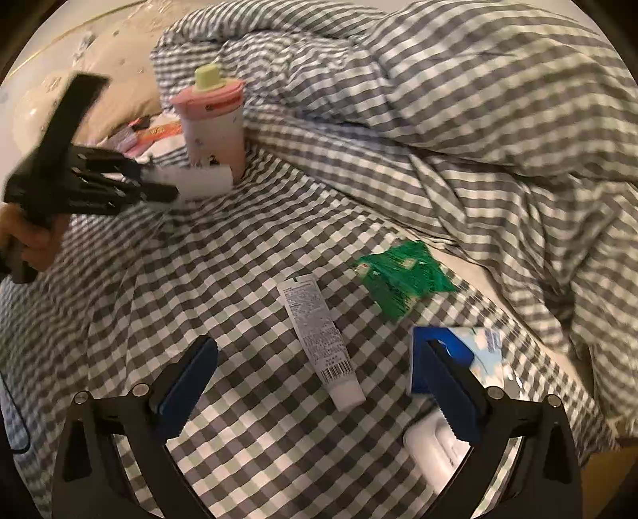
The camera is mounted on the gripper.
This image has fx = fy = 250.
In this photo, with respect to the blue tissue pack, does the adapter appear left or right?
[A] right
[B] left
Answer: B
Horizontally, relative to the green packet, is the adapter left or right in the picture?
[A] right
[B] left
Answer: B
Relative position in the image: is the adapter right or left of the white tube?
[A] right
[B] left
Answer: B
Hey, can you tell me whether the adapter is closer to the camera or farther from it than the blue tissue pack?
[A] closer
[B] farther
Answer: B
